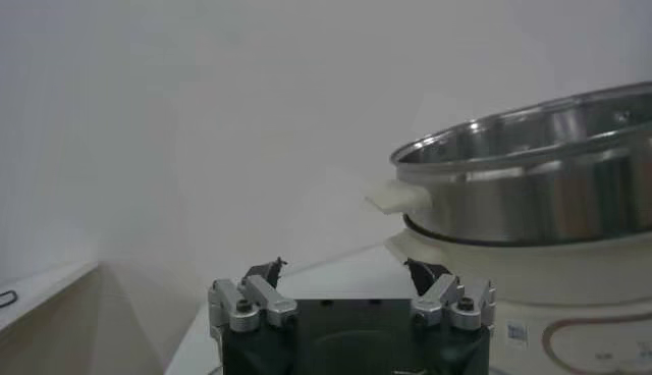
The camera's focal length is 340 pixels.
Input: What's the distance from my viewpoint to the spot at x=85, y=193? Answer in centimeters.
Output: 62.4 centimeters
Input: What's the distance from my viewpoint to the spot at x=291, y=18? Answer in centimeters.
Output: 59.1 centimeters
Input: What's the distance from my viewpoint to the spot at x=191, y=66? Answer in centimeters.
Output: 59.3 centimeters
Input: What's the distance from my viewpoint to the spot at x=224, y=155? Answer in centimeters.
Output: 63.5 centimeters
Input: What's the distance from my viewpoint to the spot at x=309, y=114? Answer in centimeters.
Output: 63.2 centimeters
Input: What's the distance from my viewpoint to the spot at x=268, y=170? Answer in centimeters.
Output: 65.0 centimeters
